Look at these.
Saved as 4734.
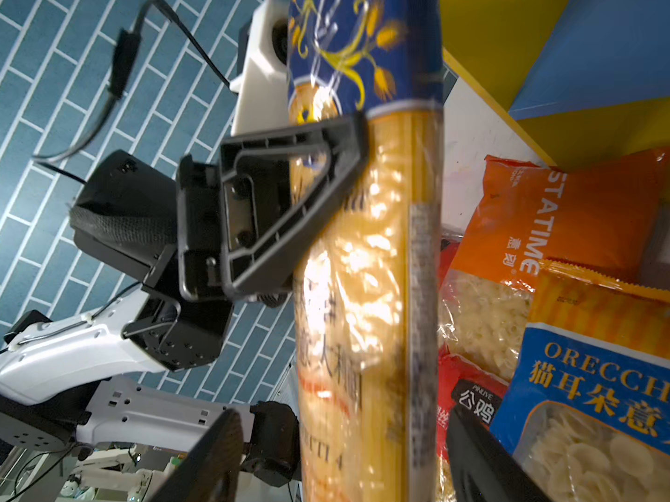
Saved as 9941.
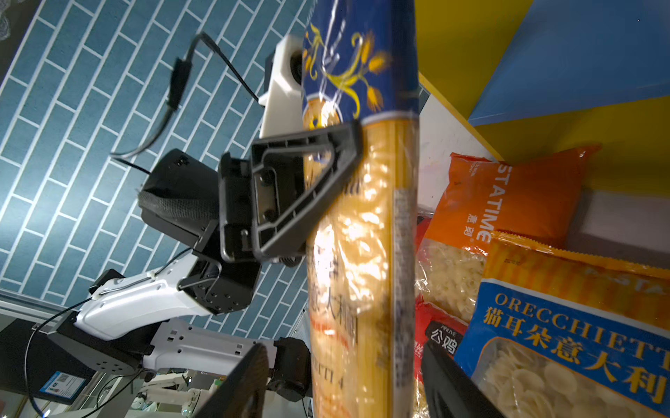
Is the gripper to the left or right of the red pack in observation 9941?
Left.
